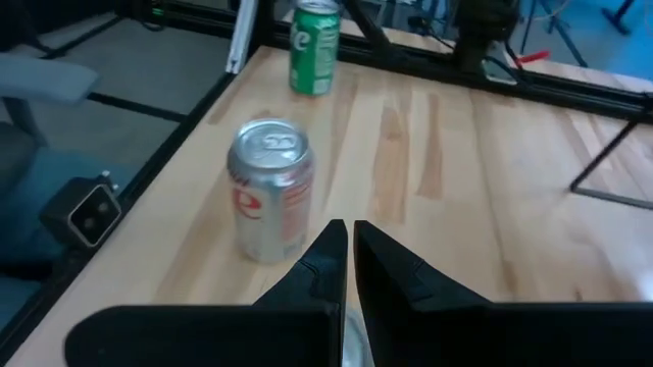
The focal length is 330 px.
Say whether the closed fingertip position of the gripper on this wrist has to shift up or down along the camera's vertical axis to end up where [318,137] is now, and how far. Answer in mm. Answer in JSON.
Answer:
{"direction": "up", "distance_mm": 75}

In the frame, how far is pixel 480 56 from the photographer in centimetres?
54.1

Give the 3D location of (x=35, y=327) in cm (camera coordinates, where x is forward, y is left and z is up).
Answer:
(24.4, 21.5, -11.0)

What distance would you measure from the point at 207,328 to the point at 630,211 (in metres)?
0.534

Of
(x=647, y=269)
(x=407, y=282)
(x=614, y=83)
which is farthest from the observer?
(x=614, y=83)

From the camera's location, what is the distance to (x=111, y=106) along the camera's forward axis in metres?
1.730

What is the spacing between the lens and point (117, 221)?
0.309 m

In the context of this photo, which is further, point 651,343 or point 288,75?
point 288,75

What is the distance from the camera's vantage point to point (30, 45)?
2.051 m

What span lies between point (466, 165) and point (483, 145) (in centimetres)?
6.0

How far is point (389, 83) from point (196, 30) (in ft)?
1.217

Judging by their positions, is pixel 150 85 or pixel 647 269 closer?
pixel 647 269

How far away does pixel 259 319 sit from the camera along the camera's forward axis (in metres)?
0.035

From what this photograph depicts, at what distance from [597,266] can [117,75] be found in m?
2.308

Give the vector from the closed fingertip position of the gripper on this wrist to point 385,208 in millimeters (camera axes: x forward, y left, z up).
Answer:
(255, -56, -12)

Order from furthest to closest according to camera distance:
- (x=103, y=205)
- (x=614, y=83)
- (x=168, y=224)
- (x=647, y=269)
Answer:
(x=614, y=83) → (x=647, y=269) → (x=168, y=224) → (x=103, y=205)

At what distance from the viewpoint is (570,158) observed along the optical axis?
463mm

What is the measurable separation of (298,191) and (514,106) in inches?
18.62

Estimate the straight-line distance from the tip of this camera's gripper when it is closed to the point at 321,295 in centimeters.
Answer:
4.9

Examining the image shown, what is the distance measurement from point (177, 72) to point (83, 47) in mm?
701

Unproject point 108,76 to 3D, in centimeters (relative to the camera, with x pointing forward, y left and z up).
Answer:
(192.1, 126.4, 60.7)

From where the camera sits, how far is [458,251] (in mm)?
335

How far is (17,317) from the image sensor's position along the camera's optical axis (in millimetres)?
246

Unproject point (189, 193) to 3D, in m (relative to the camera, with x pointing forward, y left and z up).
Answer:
(0.348, 0.142, -0.013)

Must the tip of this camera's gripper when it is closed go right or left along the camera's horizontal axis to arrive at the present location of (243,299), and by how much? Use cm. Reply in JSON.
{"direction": "left", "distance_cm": 7.9}

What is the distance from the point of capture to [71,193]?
0.883 feet

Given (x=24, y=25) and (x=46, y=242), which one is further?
(x=24, y=25)
